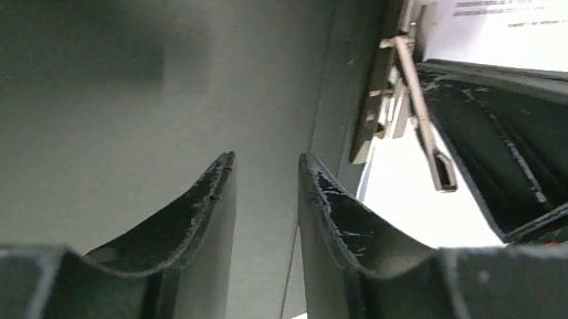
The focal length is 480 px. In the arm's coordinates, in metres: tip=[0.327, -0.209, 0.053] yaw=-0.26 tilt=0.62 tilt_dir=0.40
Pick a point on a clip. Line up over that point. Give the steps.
Clip: at (390, 60)
Where the gripper would land: (215, 112)
Error right in the picture ≈ 0.083 m
Error up in the picture ≈ 0.004 m
Picture right, in the arm's axes = (cos(yaw), sin(yaw)) = (cos(-0.26), sin(-0.26)) = (0.966, -0.257)
Picture up, in the arm's axes = (-sin(yaw), cos(yaw)) = (0.257, 0.966)
Move = error right × picture right + error up × picture up = 0.083 × (0.966, -0.257) + 0.004 × (0.257, 0.966) = (0.081, -0.017) m
New position = tip + move = (0.327, -0.209) + (0.081, -0.017) = (0.408, -0.226) m
Length of the move = √(0.081² + (-0.017)²) = 0.083 m
Lined up already (within 0.02 m)? 0.083 ≥ 0.02, so no
